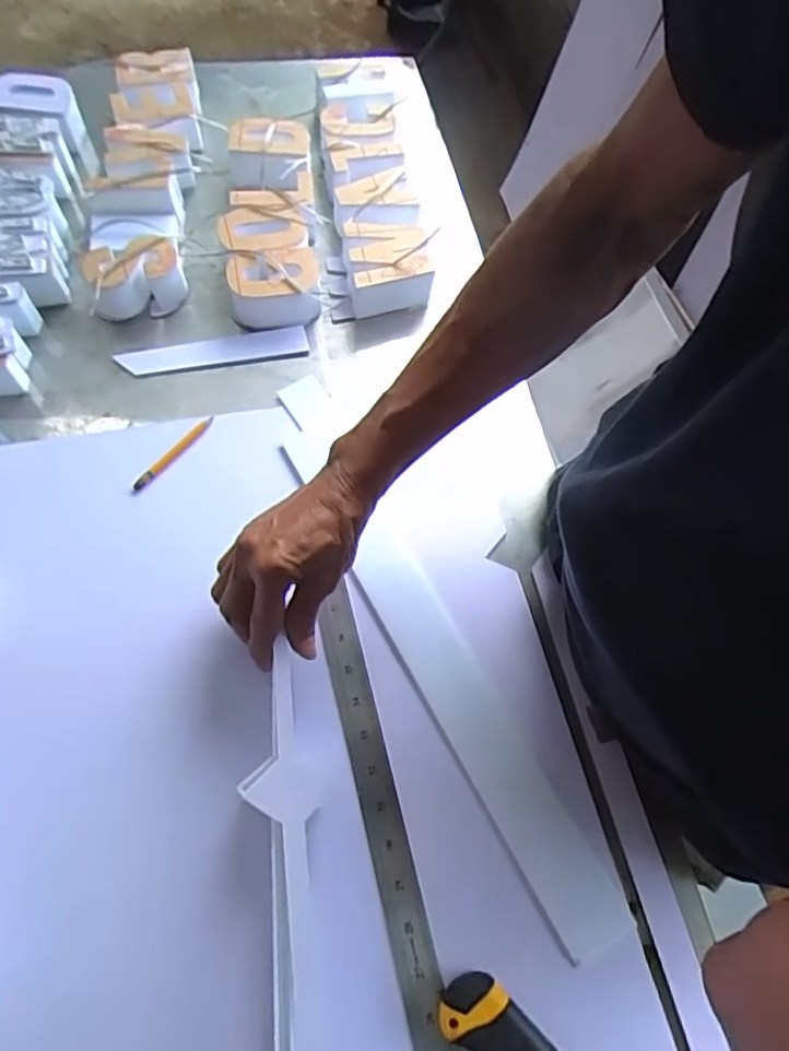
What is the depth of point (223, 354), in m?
0.588
